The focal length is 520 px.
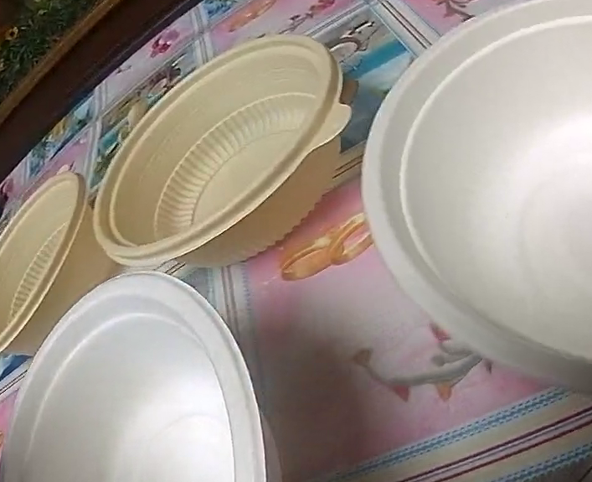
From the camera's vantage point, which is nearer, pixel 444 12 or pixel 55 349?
pixel 55 349

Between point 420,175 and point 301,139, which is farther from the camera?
point 301,139

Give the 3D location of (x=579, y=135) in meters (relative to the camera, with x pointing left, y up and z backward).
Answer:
(-0.108, 0.047, -0.176)

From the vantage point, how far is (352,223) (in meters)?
0.224

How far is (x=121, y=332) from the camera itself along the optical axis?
15.7 centimetres

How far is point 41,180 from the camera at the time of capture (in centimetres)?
53.7

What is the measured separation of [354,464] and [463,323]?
0.255ft

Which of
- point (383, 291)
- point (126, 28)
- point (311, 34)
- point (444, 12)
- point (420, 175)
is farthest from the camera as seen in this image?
point (126, 28)

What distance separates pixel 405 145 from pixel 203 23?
0.406 metres

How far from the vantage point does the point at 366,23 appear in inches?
12.64

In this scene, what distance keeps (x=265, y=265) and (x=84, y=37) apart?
3.809 ft

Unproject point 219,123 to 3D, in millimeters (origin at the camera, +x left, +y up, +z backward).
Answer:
(44, 73, -308)

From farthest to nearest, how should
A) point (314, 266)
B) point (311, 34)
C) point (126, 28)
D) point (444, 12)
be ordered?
point (126, 28), point (311, 34), point (444, 12), point (314, 266)

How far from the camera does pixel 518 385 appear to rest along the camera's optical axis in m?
0.147

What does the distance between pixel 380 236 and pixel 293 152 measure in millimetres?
72

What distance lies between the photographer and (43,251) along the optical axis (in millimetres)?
381

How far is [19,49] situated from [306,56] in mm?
1242

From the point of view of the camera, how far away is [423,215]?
15.3 centimetres

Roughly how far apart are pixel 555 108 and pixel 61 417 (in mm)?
219

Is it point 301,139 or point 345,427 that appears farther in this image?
point 301,139

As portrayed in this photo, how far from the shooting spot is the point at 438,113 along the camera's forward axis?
0.173m

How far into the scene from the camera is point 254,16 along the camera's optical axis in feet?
1.423

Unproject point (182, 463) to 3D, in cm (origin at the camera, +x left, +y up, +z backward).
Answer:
(3.6, -7.0, -14.9)
